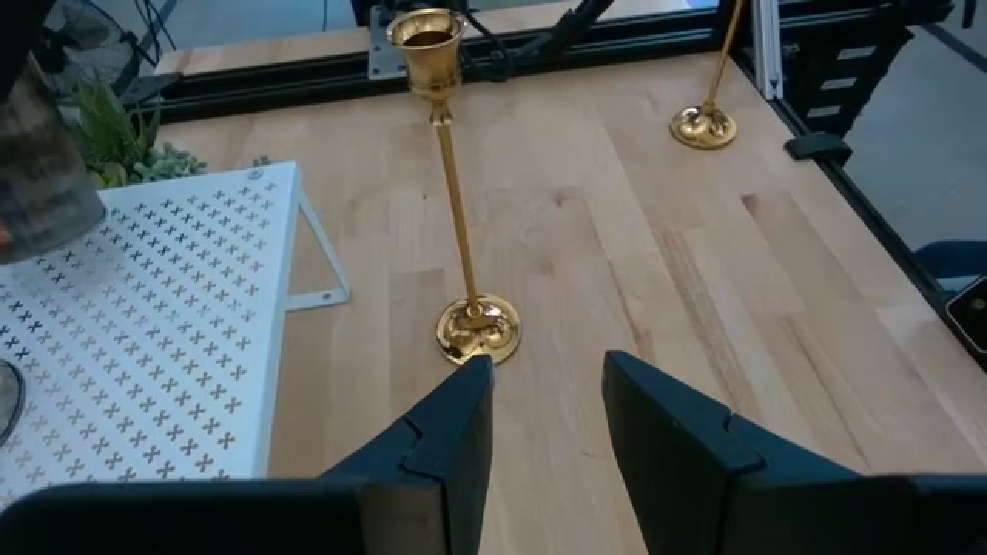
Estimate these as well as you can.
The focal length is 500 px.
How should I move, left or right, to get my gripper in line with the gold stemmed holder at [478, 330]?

Left, as far as I can tell.

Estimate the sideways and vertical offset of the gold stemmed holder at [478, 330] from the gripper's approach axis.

Move the gripper 0.02 meters left and 0.11 meters down.

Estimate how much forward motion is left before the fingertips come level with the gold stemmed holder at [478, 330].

Estimated 0.24 meters.

